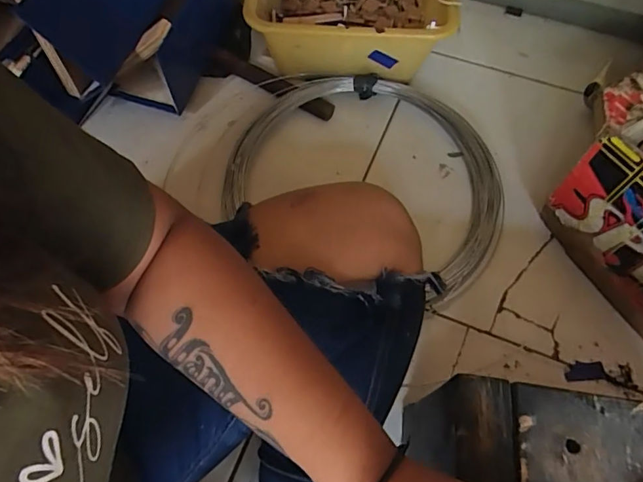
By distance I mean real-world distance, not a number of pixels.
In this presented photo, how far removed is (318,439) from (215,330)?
0.082 metres

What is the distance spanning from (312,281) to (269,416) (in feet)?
0.399

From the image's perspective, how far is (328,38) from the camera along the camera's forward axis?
1.852 feet

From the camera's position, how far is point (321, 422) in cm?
24.6

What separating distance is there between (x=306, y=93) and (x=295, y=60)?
0.186 ft

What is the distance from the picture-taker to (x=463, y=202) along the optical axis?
0.600 metres

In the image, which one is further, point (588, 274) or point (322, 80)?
point (322, 80)

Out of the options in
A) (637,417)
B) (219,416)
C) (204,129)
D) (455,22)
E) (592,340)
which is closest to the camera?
(637,417)

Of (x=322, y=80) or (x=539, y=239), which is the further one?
(x=322, y=80)

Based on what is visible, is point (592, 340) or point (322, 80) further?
point (322, 80)

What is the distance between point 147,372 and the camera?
0.356 meters

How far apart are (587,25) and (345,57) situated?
0.398 m

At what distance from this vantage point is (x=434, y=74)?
27.09 inches

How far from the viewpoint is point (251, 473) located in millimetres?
464

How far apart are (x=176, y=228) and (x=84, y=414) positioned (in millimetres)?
126

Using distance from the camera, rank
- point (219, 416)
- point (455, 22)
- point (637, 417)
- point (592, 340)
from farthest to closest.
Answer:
1. point (455, 22)
2. point (592, 340)
3. point (219, 416)
4. point (637, 417)

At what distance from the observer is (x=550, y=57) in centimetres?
71.2

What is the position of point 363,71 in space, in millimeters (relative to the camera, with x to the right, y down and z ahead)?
(58, -240, 642)

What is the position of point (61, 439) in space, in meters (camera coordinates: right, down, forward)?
(-0.096, 0.073, 0.170)

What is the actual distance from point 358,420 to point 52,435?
147 mm

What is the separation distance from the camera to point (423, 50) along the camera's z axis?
590 millimetres

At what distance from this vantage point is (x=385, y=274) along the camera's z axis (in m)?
0.390

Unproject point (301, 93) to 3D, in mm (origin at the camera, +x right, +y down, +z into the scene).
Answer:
(-28, -208, 638)
